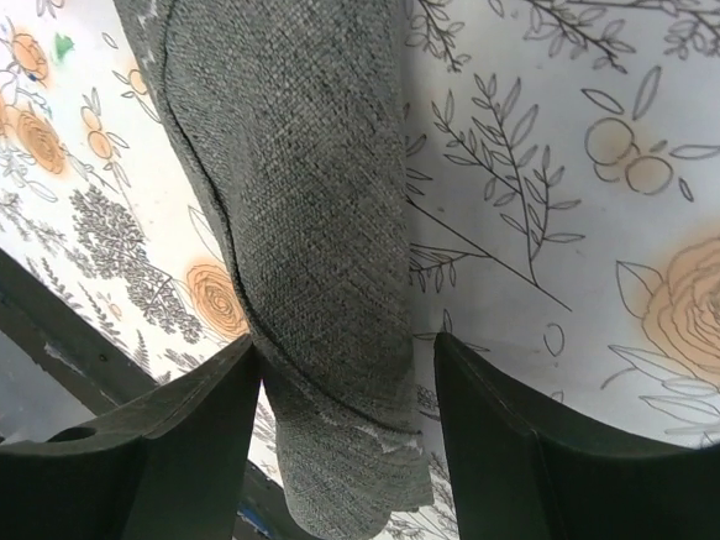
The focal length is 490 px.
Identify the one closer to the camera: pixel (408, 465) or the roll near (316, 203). roll near (316, 203)
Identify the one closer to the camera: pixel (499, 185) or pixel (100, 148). pixel (499, 185)
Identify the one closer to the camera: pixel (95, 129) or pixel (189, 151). pixel (189, 151)
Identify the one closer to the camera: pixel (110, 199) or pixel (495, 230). pixel (495, 230)
